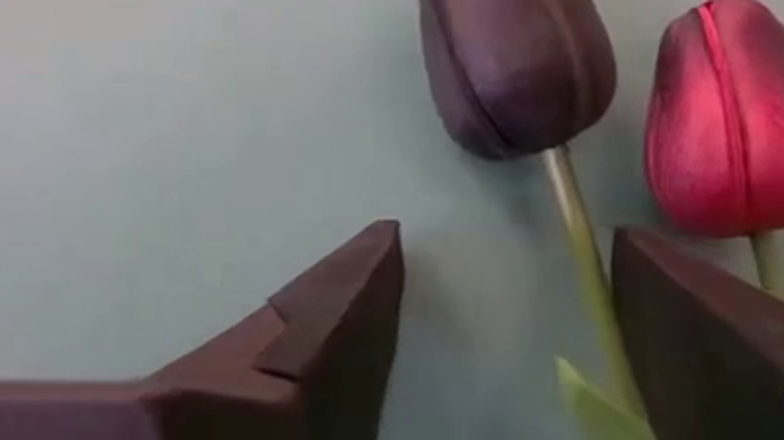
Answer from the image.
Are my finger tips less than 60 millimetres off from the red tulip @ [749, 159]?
Yes

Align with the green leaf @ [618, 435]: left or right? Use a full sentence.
With respect to the fingers, the green leaf @ [618, 435] is located on the right.

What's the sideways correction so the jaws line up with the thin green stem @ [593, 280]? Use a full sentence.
The off-center distance of the thin green stem @ [593, 280] from the gripper centerline is 1.2 centimetres to the right.

